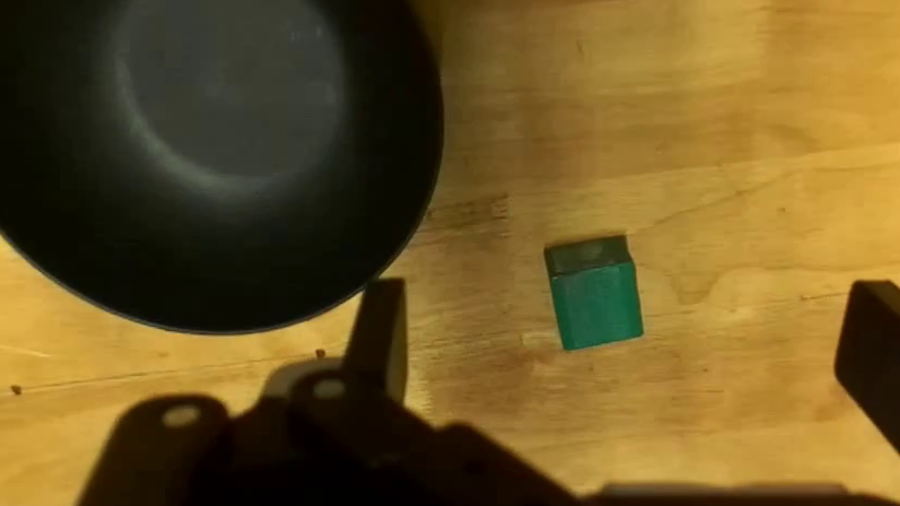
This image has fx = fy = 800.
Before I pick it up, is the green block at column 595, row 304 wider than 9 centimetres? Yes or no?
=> no
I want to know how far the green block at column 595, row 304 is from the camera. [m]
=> 0.359 metres
